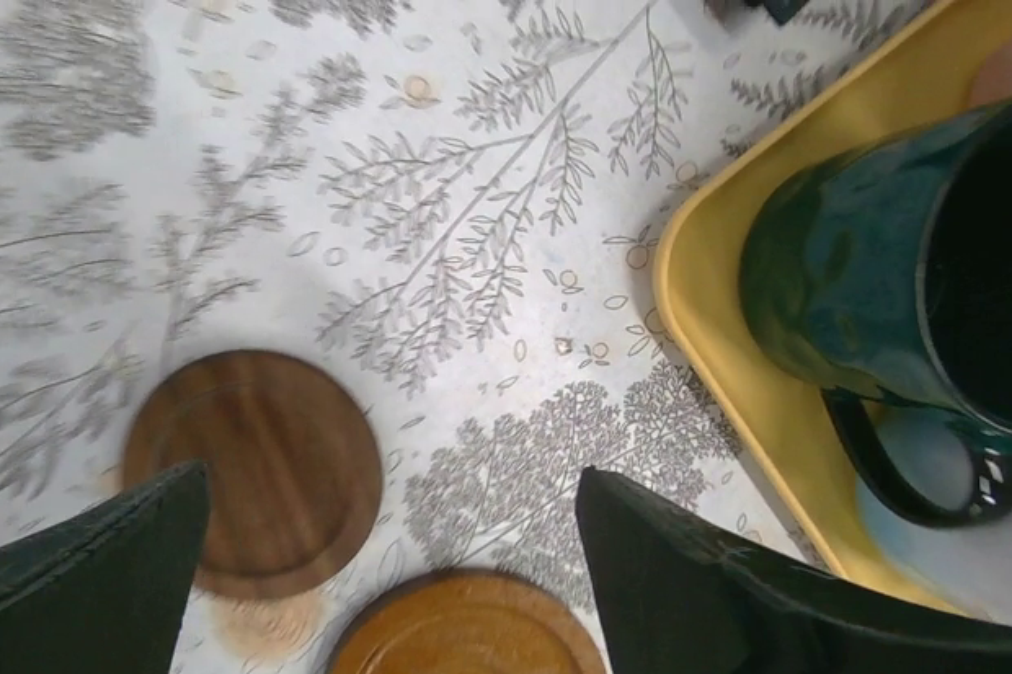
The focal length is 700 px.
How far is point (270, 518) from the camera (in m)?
0.246
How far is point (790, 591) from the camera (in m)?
0.082
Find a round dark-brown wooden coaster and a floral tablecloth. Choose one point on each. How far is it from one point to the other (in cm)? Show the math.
Round dark-brown wooden coaster: at (261, 474), depth ~ 24.3 cm
Floral tablecloth: at (31, 164), depth ~ 22.5 cm
Offset in the image plane ~ 12.5 cm
Depth offset = 24.3 - 22.5 = 1.8 cm
Distance = sqrt(offset in the image plane**2 + depth offset**2) = sqrt(12.5**2 + 1.8**2) = 12.6 cm
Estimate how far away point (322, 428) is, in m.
0.243
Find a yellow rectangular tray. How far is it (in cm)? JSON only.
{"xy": [719, 325], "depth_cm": 25.3}
